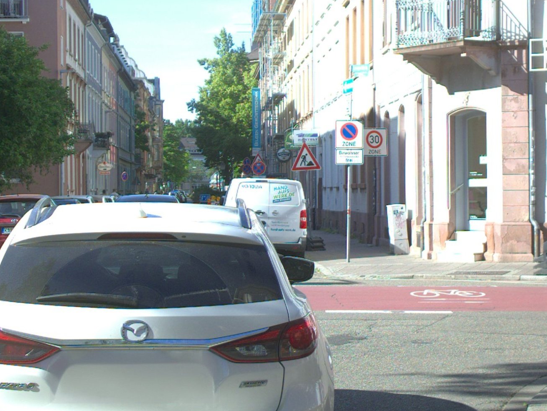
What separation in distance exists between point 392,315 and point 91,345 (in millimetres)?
11151

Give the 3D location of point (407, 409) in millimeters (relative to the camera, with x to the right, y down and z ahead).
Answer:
(940, 1421, 10048)

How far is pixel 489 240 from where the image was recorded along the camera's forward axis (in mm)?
28724

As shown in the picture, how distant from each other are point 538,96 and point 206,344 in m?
22.6

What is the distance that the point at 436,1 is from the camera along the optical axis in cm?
2984

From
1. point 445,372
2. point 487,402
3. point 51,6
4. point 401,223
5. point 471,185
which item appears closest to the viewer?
point 487,402

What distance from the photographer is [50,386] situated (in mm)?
5792

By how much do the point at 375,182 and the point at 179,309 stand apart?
120ft

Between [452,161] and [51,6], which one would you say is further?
[51,6]

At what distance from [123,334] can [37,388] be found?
419mm

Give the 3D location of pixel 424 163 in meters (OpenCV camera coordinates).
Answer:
(3.43, -0.95, 32.65)

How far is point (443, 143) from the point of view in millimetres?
29422

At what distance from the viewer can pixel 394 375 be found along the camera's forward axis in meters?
11.8

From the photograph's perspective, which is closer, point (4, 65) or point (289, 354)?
point (289, 354)

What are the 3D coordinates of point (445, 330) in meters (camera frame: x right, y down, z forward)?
(1.82, 1.31, 15.23)

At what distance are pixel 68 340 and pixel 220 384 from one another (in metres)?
0.64

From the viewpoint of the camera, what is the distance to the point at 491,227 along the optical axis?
29023 millimetres

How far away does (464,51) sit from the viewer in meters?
28.2

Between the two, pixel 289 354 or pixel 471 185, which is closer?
pixel 289 354

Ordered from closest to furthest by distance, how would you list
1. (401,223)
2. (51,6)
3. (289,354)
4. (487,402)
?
1. (289,354)
2. (487,402)
3. (401,223)
4. (51,6)

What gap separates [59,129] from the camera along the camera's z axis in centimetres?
4242

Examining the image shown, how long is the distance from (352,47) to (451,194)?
20.3 meters

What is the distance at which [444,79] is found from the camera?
29.4 meters
